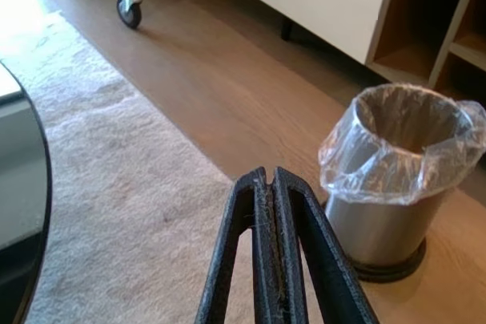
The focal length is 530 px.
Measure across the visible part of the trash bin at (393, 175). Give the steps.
True size ≈ 21.4 cm
Edges: (328, 138), (440, 203)
Apparent size = √((440 − 328)² + (203 − 138)²) = 129 px
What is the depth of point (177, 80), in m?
1.406
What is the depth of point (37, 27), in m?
1.553
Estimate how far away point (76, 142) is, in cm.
122.0
